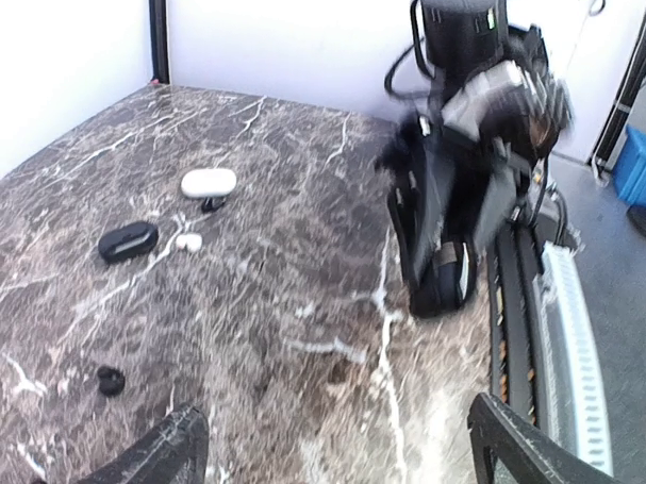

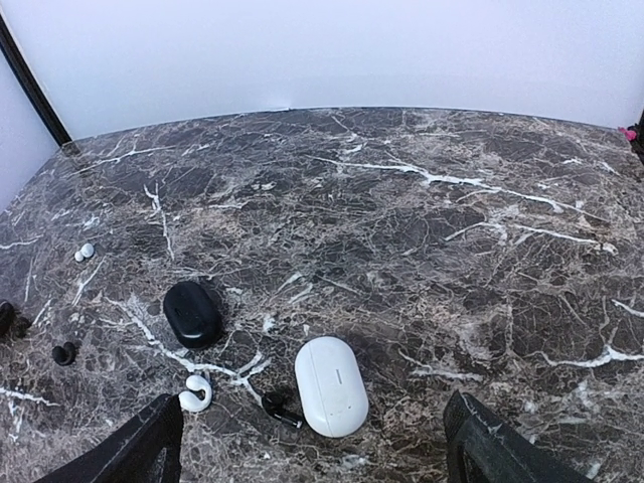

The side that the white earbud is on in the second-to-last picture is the left.
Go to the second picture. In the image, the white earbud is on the left.
